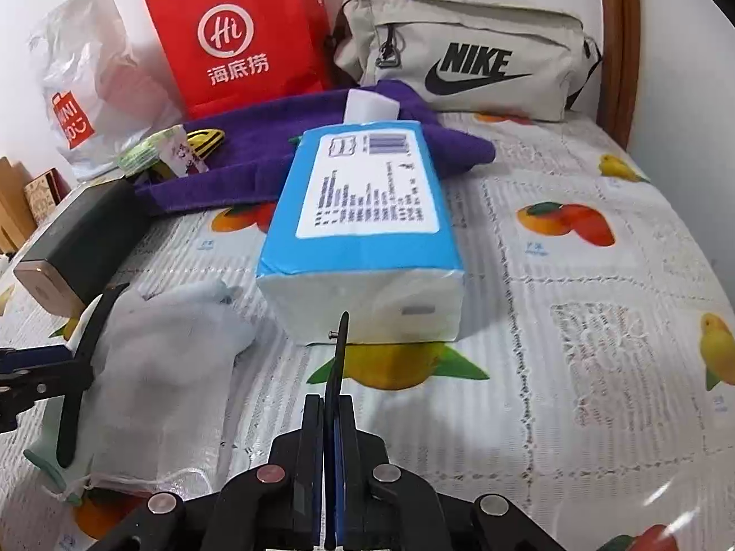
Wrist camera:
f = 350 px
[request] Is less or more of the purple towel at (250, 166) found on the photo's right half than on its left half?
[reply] less
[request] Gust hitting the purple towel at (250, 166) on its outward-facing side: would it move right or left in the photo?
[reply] right
